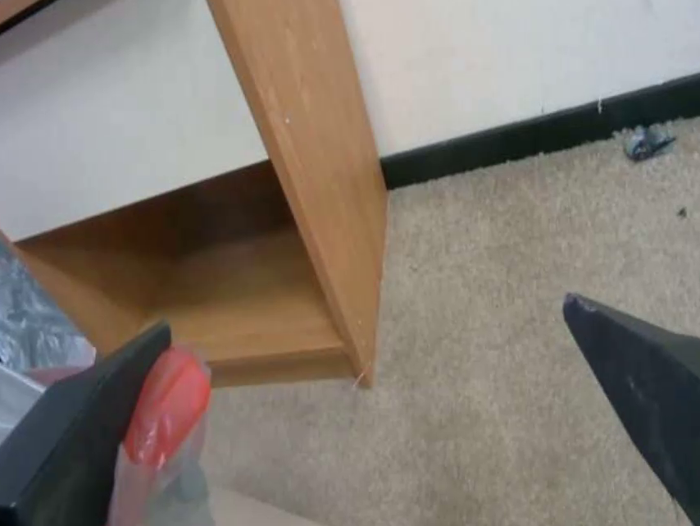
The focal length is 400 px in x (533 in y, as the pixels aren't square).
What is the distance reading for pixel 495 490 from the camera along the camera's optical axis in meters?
0.420

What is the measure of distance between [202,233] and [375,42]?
0.402 m

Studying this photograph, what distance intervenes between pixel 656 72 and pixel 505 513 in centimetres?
56.5

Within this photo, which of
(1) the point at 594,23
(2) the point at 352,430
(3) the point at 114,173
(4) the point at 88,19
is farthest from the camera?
(1) the point at 594,23

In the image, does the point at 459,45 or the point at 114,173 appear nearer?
the point at 114,173

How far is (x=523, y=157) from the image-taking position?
0.677 m

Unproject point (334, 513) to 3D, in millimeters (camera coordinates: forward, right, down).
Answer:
(459, -18, 217)

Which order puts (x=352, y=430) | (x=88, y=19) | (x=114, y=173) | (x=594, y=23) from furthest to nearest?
(x=594, y=23), (x=352, y=430), (x=114, y=173), (x=88, y=19)

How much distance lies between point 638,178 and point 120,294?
78.1 centimetres

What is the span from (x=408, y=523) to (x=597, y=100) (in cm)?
56.7

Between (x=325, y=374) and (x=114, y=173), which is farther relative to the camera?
(x=325, y=374)

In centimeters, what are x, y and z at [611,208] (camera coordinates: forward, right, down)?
(56.2, 36.1, -5.6)

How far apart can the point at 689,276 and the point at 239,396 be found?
590 millimetres

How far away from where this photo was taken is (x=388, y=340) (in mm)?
565

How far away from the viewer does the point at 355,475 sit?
0.477 meters

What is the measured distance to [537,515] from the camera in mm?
394

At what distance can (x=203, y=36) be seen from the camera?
12.21 inches

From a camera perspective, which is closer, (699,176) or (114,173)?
(114,173)

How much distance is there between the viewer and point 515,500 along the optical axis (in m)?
0.408

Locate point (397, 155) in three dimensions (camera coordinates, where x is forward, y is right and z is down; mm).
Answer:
(728, 85, -146)

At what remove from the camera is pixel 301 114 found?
412 millimetres

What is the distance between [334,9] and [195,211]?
411mm

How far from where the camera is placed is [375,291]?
59.0 cm
